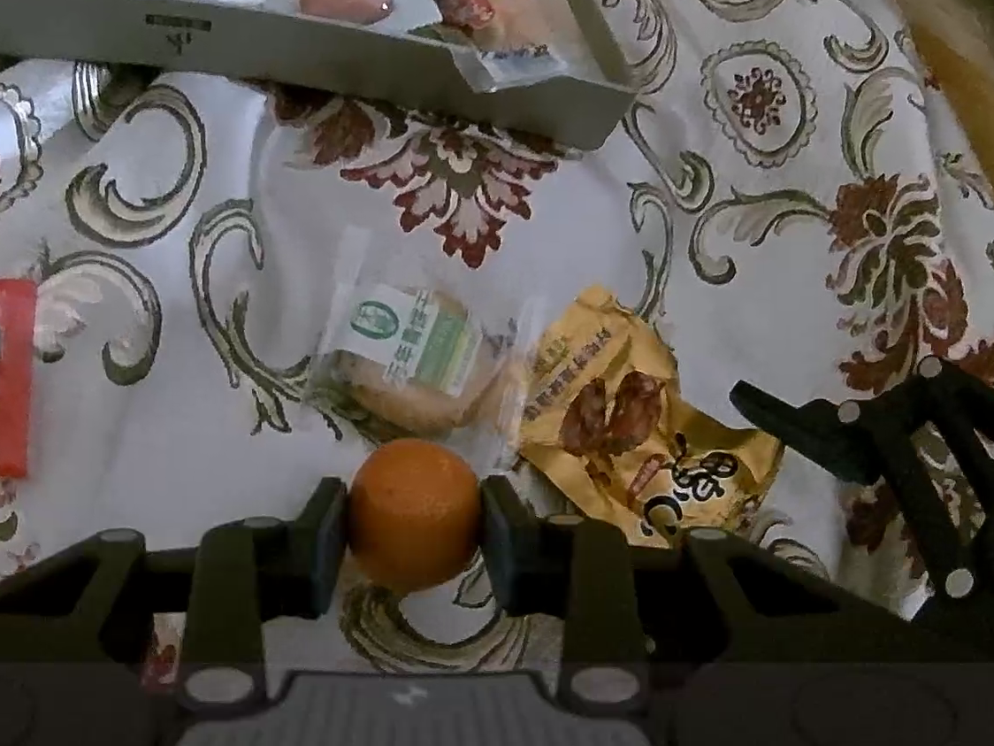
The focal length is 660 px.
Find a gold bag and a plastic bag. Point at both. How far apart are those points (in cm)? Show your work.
Gold bag: at (607, 426), depth ~ 20.3 cm
Plastic bag: at (430, 357), depth ~ 20.4 cm
Difference across the image ~ 6.1 cm
Depth difference = 20.4 - 20.3 = 0.1 cm
Straight-line distance = sqrt(difference across the image**2 + depth difference**2) = sqrt(6.1**2 + 0.1**2) = 6.1 cm
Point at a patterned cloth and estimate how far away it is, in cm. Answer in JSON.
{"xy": [788, 202], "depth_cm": 26.6}
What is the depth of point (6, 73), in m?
0.196
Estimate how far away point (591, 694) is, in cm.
5.8
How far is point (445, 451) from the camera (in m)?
0.145
